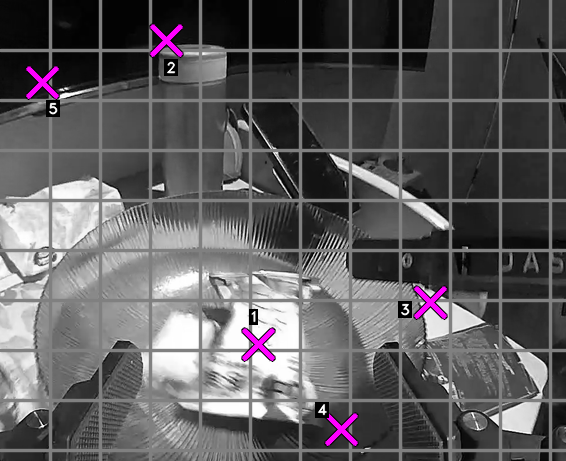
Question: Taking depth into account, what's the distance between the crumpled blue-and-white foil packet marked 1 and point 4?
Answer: It's about 8.2 centimeters.

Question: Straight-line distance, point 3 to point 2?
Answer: It's about 39.7 centimeters.

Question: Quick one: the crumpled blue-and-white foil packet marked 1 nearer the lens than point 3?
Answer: yes

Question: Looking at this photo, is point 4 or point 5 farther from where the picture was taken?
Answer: My answer is point 5.

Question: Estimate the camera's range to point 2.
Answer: 33.7 centimeters.

